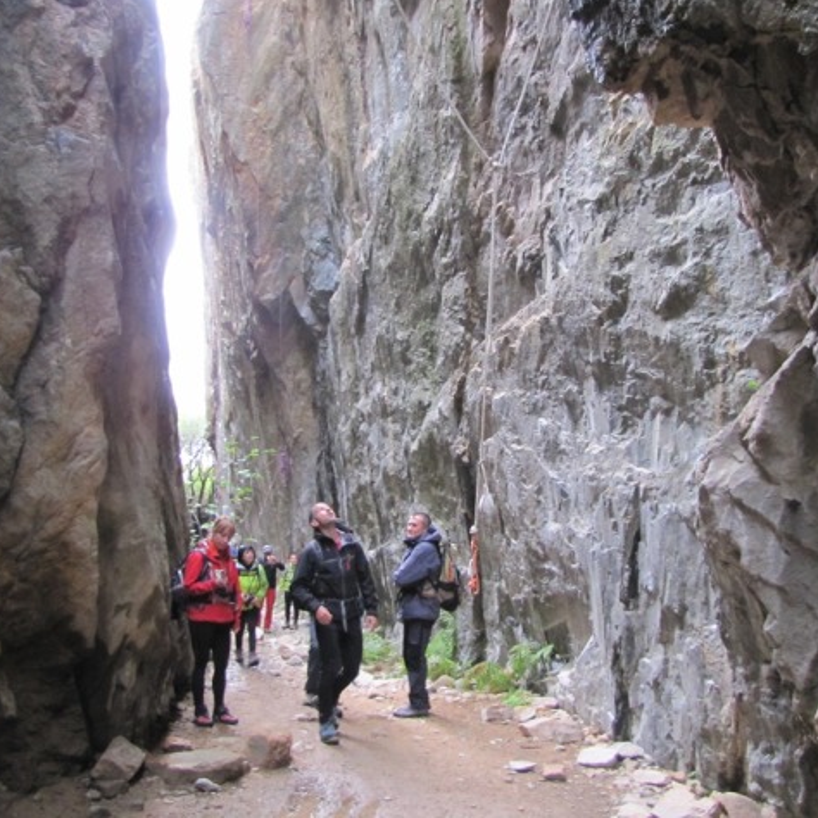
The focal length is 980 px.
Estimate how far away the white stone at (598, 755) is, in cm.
752.3
